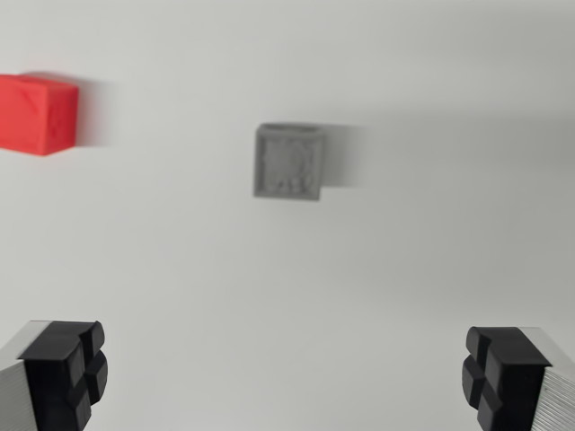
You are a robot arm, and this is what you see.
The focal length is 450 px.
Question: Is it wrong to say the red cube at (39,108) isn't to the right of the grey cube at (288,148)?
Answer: no

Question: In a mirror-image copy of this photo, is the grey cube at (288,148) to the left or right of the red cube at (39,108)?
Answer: left

